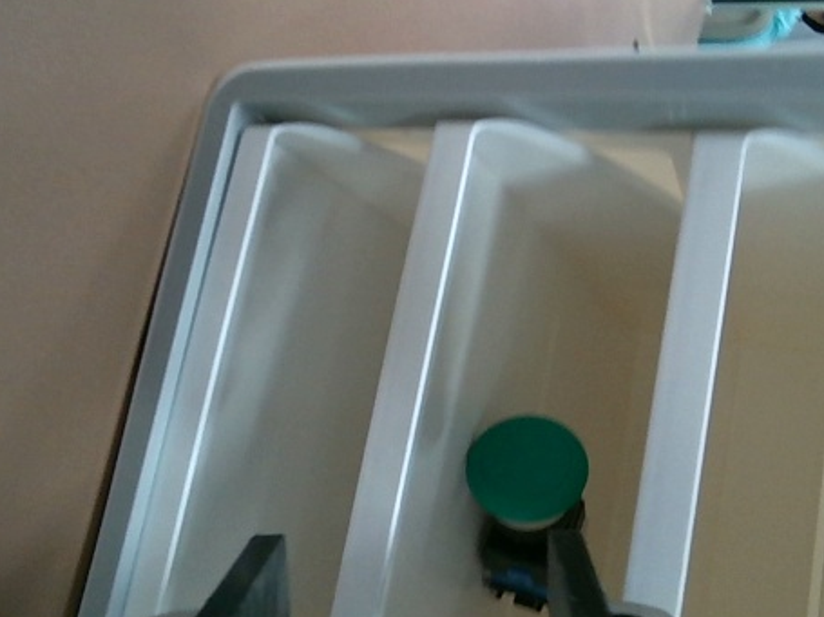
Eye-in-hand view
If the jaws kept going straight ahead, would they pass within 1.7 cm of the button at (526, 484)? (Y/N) N.
